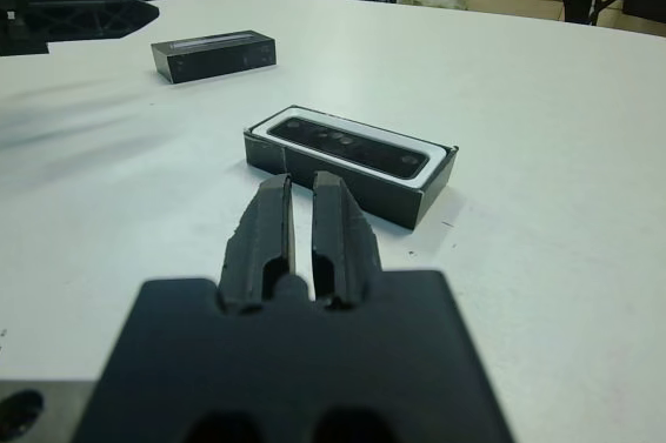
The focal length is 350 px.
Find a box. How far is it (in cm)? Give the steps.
Pixel: (207, 56)
Endpoints: (156, 64), (274, 48)
Apparent size = √((274 − 156)² + (64 − 48)²) = 119 px
Actual size ≈ 11.7 cm
Depth = focal length × actual size ÷ apparent size = 350 × 11.7 ÷ 119 = 34.4 cm
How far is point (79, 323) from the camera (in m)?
0.123
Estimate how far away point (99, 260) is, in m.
0.147
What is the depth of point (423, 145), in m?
0.180
